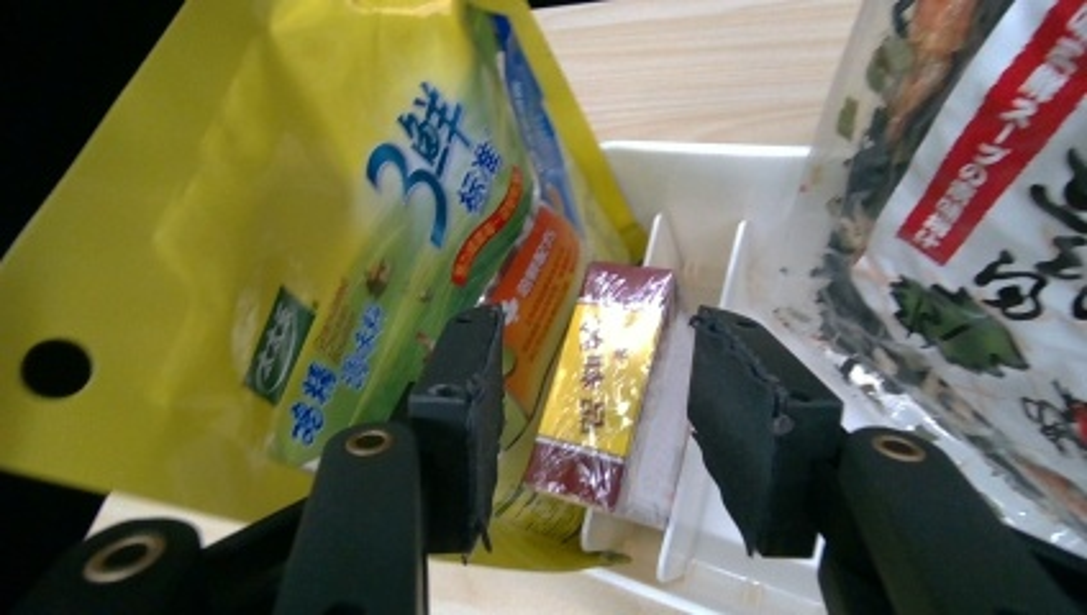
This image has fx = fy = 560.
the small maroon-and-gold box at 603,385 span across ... 2 cm.
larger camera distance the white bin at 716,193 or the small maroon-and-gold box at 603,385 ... The white bin.
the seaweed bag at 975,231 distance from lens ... 12 cm.
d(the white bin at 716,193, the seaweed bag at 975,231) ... 9 cm.
